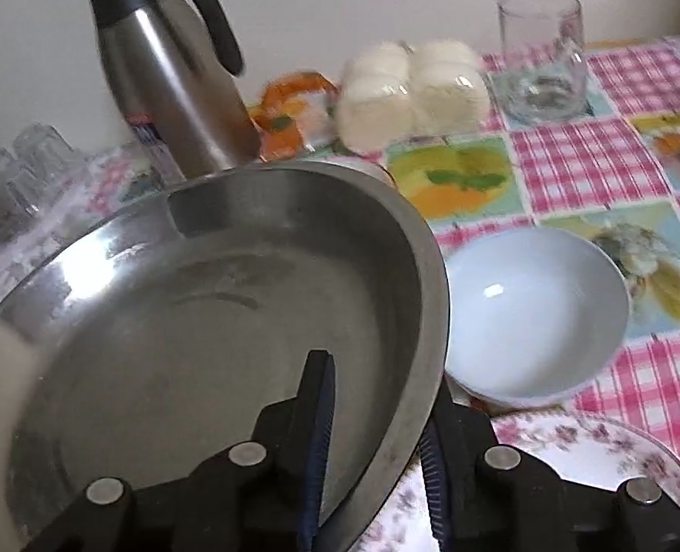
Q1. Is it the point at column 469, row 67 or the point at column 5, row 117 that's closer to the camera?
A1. Pretty sure it's the point at column 469, row 67.

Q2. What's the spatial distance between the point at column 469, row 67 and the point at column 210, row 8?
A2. approx 0.244 metres

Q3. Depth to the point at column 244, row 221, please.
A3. I'd estimate 0.224 metres.

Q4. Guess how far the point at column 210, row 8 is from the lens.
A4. It's 0.357 metres away.

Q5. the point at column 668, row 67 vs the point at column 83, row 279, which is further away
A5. The point at column 668, row 67 is farther.

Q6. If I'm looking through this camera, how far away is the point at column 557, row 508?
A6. 0.064 metres or so.

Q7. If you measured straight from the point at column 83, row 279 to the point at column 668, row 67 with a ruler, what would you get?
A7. Roughly 0.596 metres in a straight line.

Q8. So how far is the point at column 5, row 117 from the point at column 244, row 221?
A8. That's roughly 0.758 metres.

